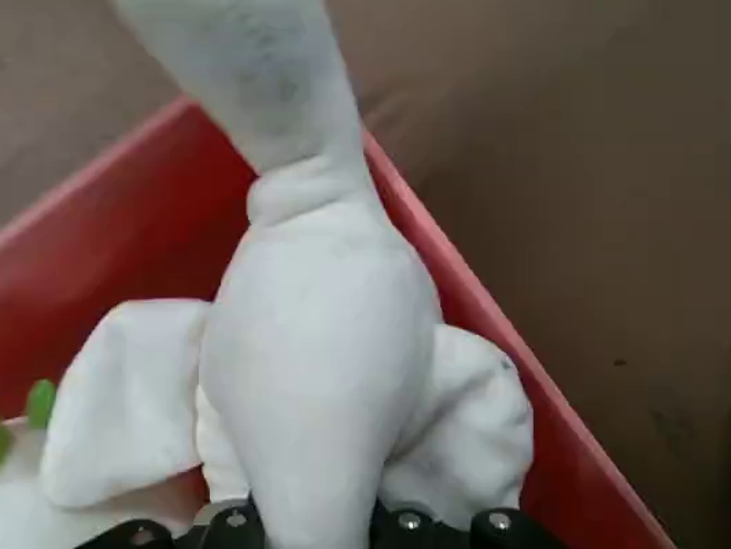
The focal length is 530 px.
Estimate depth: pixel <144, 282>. 23.1 cm
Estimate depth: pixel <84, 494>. 15.2 cm
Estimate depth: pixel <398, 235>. 15.4 cm
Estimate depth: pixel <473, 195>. 26.5 cm
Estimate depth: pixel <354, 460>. 12.1 cm
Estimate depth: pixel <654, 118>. 27.2 cm
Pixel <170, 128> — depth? 16.3 cm
